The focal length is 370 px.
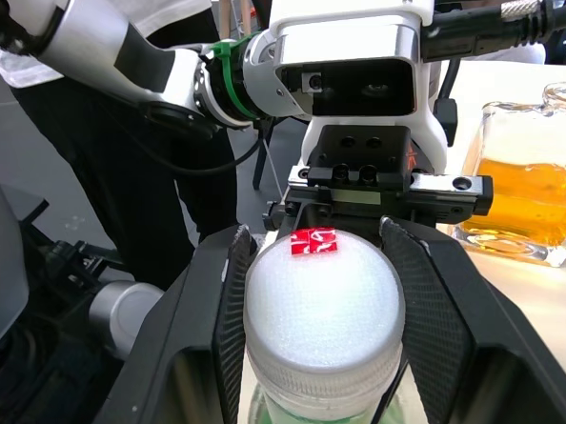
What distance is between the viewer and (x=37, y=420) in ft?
1.039

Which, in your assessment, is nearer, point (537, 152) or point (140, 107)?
point (537, 152)

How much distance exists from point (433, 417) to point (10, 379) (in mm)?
363

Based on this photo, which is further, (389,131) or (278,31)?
(389,131)

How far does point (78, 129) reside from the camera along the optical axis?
1.745 feet

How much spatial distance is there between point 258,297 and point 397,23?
0.254ft

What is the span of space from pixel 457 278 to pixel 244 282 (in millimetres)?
47

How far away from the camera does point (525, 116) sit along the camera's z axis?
0.253 metres

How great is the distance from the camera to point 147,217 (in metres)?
0.690

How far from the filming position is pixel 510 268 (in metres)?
0.304

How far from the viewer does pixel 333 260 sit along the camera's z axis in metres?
0.089

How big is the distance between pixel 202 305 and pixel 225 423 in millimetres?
23

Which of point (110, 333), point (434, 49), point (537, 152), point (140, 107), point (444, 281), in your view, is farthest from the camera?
point (110, 333)

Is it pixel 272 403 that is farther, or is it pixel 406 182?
pixel 406 182

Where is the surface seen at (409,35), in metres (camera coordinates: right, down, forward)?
(0.033, -0.046, 0.096)

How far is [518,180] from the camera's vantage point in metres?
0.267

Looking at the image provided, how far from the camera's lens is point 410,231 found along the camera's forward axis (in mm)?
90

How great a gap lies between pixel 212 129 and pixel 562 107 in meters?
0.249

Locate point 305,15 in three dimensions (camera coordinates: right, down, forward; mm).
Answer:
(6, -54, 102)

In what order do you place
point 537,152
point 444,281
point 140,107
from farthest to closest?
1. point 140,107
2. point 537,152
3. point 444,281

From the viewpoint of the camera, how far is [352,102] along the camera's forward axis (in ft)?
0.425

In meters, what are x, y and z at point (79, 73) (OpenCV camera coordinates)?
(-0.147, -0.100, 0.266)

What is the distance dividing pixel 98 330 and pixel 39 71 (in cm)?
33.3
